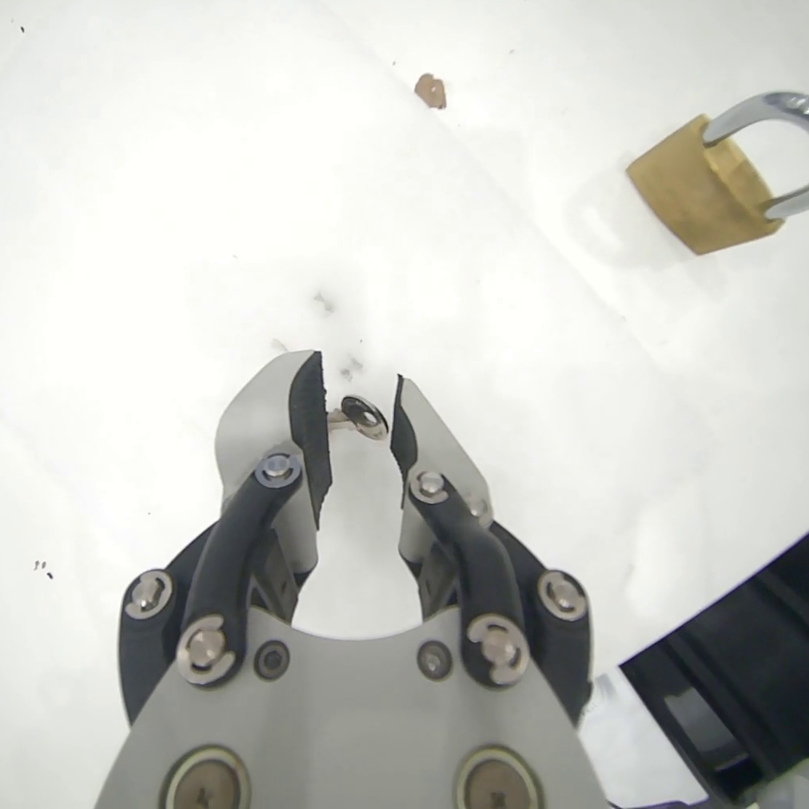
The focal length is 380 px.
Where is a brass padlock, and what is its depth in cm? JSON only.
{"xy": [706, 197], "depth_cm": 12.0}
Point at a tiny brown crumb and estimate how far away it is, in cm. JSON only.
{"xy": [430, 91], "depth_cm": 14.0}
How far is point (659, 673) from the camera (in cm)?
48.9
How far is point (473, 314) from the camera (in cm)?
14.7
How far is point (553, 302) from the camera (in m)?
0.147
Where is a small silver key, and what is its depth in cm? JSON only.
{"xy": [364, 417], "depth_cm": 14.3}
